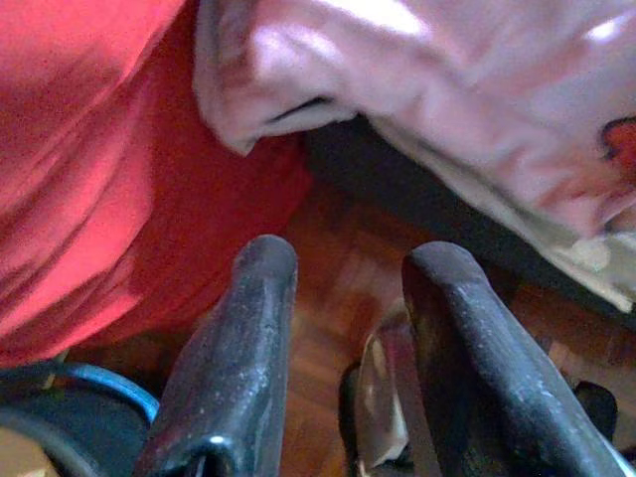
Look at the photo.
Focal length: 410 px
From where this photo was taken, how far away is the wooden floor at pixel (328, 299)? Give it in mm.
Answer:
612 mm.
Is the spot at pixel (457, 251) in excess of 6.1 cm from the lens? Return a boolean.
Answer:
True
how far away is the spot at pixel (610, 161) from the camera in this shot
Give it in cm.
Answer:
21.4 cm.
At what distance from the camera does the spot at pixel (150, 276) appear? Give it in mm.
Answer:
365 mm.
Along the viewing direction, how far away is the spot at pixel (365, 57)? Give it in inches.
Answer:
8.6 in.
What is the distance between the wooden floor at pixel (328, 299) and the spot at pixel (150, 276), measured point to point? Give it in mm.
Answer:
303 mm.
